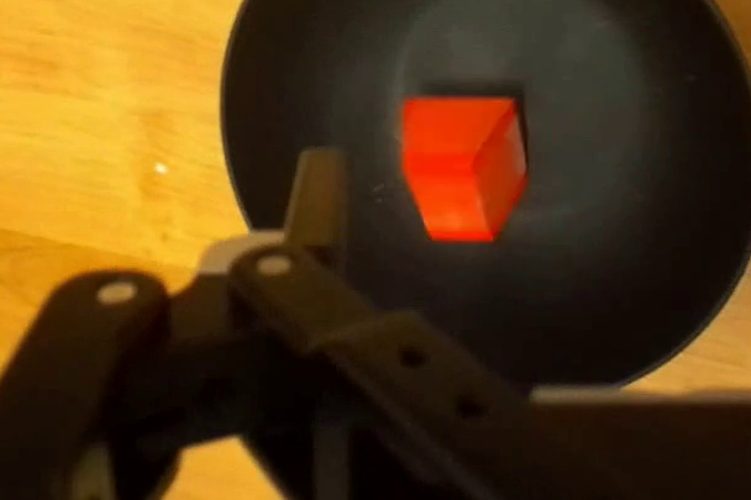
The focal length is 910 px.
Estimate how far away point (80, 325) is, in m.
0.103
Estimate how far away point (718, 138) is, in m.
0.273
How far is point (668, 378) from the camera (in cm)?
34.0
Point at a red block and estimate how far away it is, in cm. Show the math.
Location: (462, 148)
Edges: (463, 98), (463, 241)
Span in the image = 241 - 98 = 143 px
Actual span ≈ 4.7 cm
Distance = focal length * actual span / span in the image = 910 * 4.7 / 143 = 29.9 cm
